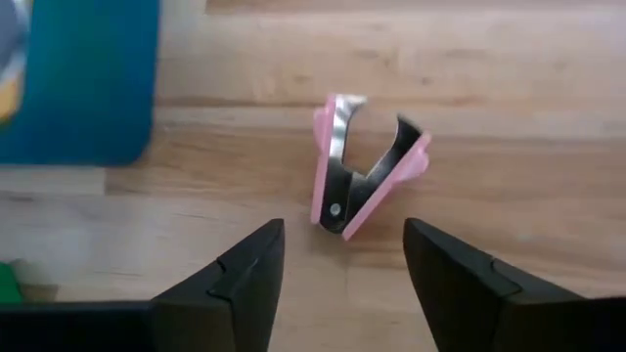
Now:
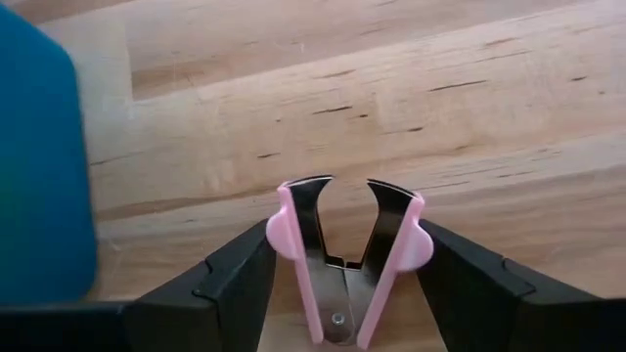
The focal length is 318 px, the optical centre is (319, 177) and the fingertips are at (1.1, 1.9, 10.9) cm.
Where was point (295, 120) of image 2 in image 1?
[330, 56]
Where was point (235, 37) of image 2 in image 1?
out of view
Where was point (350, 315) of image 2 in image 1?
[345, 209]
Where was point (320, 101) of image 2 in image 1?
[353, 44]
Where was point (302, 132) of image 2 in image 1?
[334, 66]
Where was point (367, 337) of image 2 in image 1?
[352, 231]
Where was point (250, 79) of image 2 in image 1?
[301, 17]
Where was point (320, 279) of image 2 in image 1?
[333, 174]
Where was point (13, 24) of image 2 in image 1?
out of view
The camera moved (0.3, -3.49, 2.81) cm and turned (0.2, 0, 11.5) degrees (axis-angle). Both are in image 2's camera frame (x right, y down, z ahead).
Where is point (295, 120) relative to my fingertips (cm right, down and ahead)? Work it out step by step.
Same point in image 1: (330, 56)
Lens distortion: small
Without the rotation = (330, 56) rotated by (-0.2, 0, -11.5) degrees = (306, 57)
Shift in y = 57 − 120 = -63 px
Pixels from centre = 57 − 177 = -120 px
Depth = (focal length × move down − pixels from centre × move ahead) ÷ shift = (318 × (-3.49) − (-120) × 2.81) ÷ (-63) = (-1109.82 − (-337.2)) ÷ (-63) = -772.62 ÷ (-63) = 12.3 cm
Right of the camera = (x − centre x) × depth ÷ focal length = (295 − 319) × 12.3 ÷ 318 = -0.9 cm
Down from the camera = (y − centre y) × depth ÷ focal length = (120 − 177) × 12.3 ÷ 318 = -2.2 cm
From the fingertips = (right, down, depth) − fingertips = (-0.9, -2.2, 12.3) − (1.1, 1.9, 10.9) = (-2.0, -4.1, 1.4) cm
Between the fingers? no
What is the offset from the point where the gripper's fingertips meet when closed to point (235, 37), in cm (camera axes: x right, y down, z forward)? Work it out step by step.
Same point in image 1: out of view, so can't triangulate
Estimated depth ≈ 12.7 cm
Right of the camera = (x − centre x) × depth ÷ focal length = (235 − 319) × 12.7 ÷ 318 = -3.4 cm
Down from the camera = (y − centre y) × depth ÷ focal length = (37 − 177) × 12.7 ÷ 318 = -5.6 cm
From the fingertips = (right, down, depth) − fingertips = (-3.4, -5.6, 12.7) − (1.1, 1.9, 10.9) = (-4.5, -7.5, 1.8) cm
Between the fingers? no
